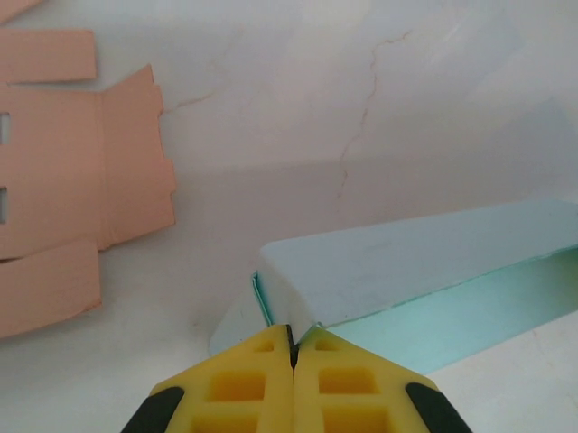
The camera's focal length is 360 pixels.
- In the wrist camera image, what side-to-side and up-down translation aligns the tool tip with the pink sheet located at (63, 189)? (in metres)
- left by 0.121 m, then up by 0.004 m
- What left-right and up-down translation of the end effector aligns it with the pale green paper box located at (424, 262), leaving depth alone? (in metres)
- right by 0.038 m, then up by 0.014 m
- What distance separates the pink sheet located at (63, 189) from the camera? (in metres)
- 0.184 m
